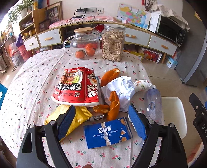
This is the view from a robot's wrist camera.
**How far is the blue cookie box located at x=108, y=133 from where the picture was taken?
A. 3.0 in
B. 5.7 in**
B

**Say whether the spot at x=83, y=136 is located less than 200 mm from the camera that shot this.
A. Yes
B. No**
A

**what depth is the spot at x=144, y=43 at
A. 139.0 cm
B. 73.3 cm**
B

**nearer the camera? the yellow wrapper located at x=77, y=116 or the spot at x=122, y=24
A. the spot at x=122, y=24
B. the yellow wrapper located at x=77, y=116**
B

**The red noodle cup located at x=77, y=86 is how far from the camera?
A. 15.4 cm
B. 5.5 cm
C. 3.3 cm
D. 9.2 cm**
A

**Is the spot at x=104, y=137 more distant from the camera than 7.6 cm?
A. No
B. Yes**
B

